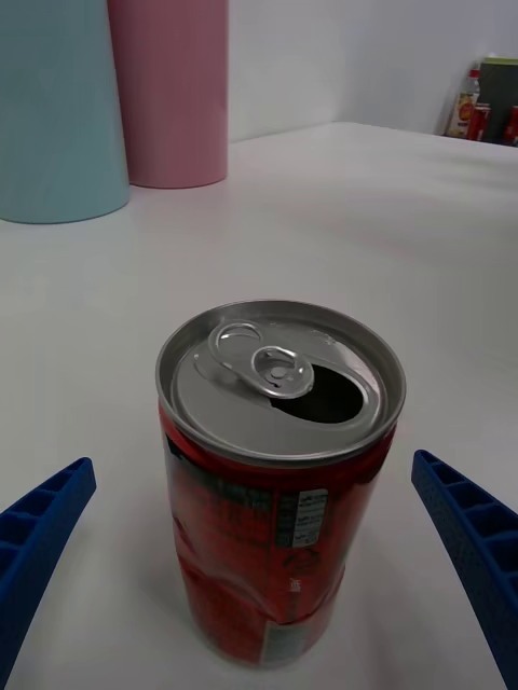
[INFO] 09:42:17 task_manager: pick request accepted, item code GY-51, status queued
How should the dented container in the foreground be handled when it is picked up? Gently, keeping it upright
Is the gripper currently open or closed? Open
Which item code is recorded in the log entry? GY-51
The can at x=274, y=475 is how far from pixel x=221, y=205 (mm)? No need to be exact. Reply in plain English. Between pixel x=221, y=205 and the can at x=274, y=475, the distance is 457 mm.
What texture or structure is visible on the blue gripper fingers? The blue fingers have a ribbed structure with open hollows between the ribs.
